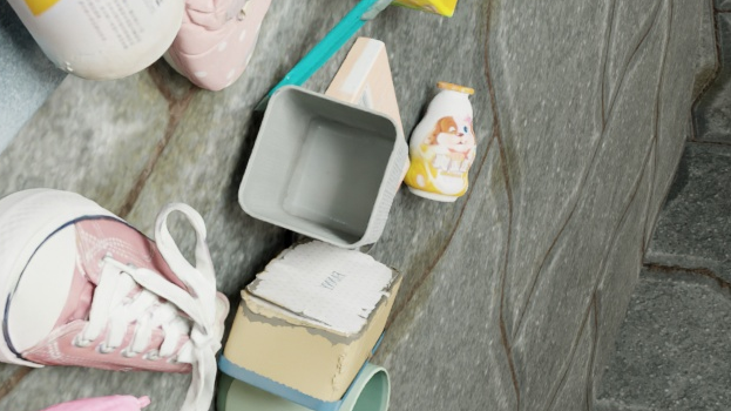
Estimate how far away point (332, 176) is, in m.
0.700
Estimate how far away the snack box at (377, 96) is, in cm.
88.5
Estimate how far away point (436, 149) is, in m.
0.981
